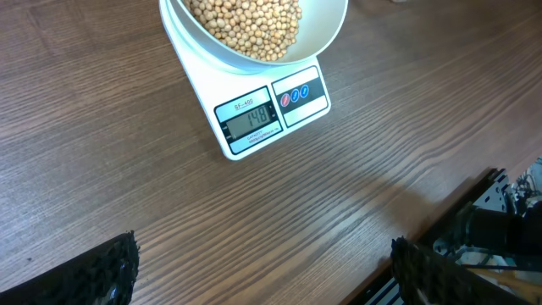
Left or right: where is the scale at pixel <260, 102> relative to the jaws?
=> left
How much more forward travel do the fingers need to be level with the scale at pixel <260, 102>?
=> 22.6 cm
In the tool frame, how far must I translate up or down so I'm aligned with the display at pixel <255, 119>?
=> 2.7 cm down
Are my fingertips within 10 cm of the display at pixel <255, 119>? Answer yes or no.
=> no
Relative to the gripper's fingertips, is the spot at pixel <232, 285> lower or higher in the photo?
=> lower
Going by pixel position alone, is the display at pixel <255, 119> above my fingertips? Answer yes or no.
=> yes
